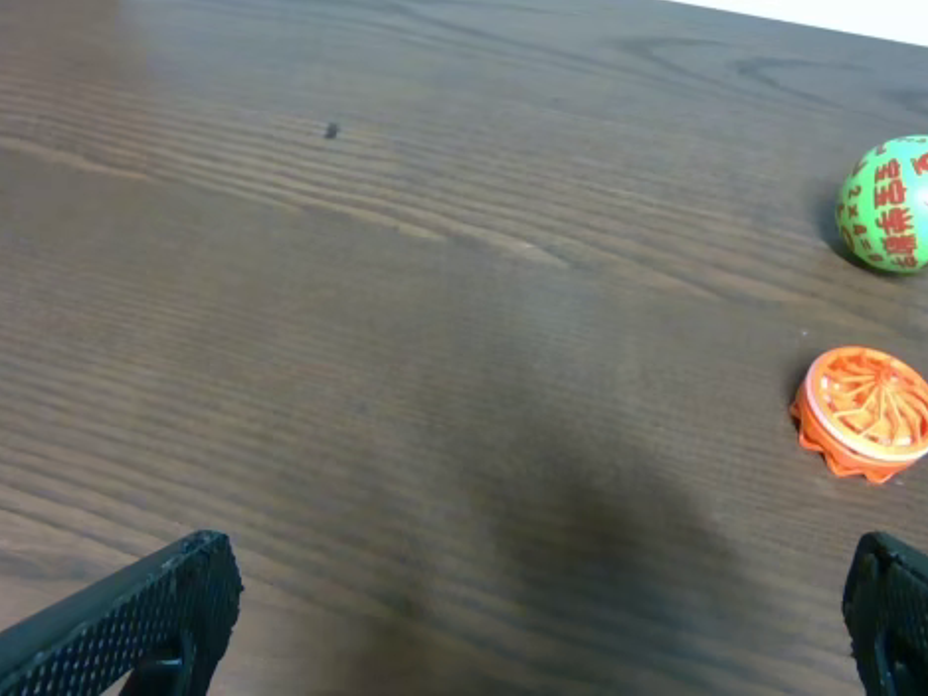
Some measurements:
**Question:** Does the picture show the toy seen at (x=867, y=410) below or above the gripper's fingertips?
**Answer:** above

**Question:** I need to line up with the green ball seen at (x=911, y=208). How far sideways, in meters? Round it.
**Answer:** right: 0.17 m

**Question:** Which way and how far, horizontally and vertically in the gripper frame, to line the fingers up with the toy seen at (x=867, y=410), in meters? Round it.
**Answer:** right: 0.13 m, down: 0.06 m

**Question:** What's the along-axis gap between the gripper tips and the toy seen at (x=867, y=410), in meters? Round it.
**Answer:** 0.14 m

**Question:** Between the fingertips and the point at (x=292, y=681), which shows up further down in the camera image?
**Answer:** the point at (x=292, y=681)

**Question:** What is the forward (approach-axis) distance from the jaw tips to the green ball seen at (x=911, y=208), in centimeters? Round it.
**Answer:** 21 cm

